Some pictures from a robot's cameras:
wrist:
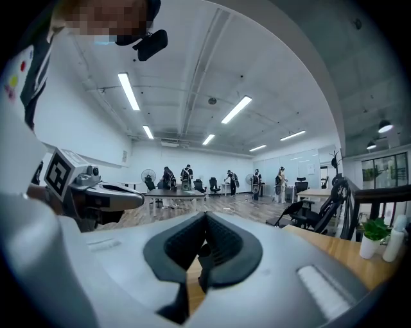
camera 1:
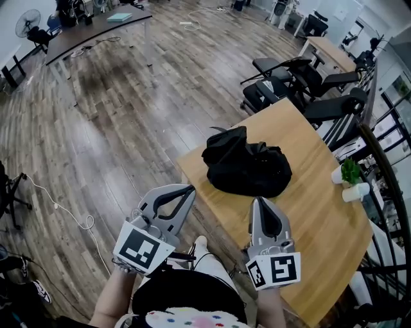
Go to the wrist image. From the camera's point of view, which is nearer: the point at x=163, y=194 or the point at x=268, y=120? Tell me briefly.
The point at x=163, y=194, by the look of it.
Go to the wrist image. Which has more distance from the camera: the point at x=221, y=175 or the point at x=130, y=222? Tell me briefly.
The more distant is the point at x=221, y=175.
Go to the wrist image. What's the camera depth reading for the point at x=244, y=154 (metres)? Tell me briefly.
The point at x=244, y=154 sits about 6.52 m away.
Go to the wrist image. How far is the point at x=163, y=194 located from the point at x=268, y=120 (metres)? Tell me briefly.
5.01 m or so.
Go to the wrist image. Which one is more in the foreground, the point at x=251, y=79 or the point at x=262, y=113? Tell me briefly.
The point at x=251, y=79 is nearer.
